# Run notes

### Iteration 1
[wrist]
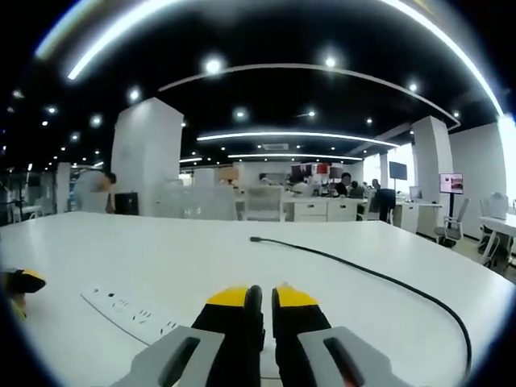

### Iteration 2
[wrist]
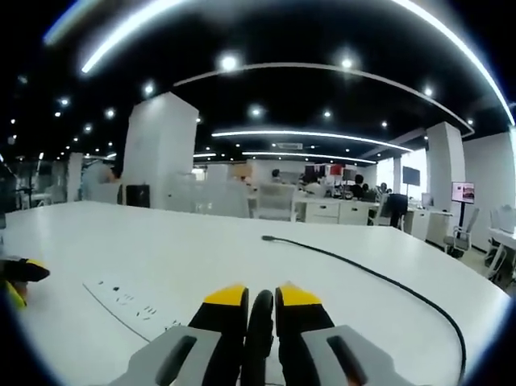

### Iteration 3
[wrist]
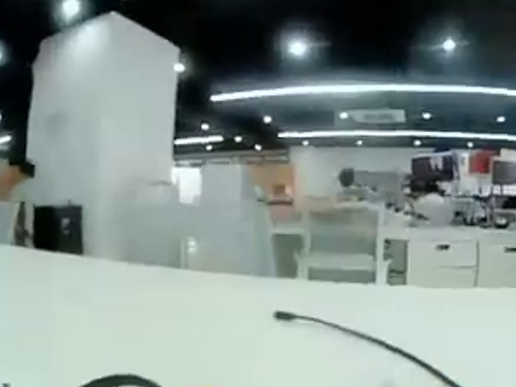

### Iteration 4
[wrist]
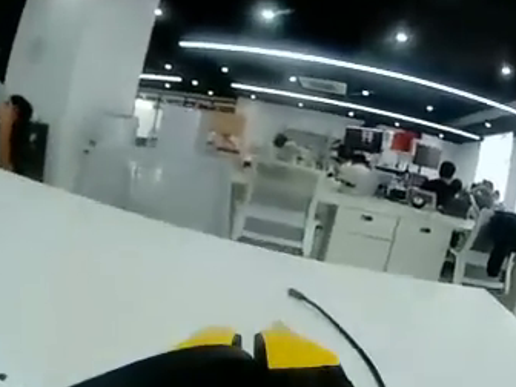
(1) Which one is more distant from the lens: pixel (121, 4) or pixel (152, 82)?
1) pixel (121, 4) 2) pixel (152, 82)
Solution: 2
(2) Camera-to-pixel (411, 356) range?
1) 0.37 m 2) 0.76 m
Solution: 1
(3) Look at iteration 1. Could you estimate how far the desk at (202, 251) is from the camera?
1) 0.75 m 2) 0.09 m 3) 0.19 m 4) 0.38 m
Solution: 4
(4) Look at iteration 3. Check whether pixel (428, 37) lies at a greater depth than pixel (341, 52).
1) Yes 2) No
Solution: 2
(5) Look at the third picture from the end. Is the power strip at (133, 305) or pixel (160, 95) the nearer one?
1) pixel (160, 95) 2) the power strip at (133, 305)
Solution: 2
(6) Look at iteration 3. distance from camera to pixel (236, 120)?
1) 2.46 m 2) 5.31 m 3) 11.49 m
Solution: 2
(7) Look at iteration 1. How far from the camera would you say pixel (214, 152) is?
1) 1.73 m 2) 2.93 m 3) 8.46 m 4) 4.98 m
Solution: 4
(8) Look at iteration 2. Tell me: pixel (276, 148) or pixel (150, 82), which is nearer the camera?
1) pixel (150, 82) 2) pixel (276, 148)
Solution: 1
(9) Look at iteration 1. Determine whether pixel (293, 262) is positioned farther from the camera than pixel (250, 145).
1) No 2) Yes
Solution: 1
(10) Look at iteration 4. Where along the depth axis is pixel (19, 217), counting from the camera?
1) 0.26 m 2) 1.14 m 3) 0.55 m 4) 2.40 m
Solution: 3
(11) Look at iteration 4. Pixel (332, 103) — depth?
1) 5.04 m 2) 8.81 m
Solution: 1
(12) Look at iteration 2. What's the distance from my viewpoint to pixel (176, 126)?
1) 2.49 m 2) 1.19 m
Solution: 1
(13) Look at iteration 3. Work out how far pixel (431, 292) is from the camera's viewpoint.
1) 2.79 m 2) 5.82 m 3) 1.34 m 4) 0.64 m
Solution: 4
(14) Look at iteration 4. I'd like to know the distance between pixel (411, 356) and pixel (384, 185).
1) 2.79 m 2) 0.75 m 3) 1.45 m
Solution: 1
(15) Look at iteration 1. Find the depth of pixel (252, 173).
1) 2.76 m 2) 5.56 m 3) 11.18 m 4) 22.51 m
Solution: 2
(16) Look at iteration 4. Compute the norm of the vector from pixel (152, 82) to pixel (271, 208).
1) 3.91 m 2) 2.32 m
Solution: 1
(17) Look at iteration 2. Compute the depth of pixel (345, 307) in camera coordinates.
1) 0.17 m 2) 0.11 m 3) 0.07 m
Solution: 1
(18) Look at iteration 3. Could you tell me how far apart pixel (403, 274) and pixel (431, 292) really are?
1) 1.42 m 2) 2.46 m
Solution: 1
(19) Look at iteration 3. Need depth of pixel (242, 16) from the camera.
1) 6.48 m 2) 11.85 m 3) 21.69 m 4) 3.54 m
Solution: 4
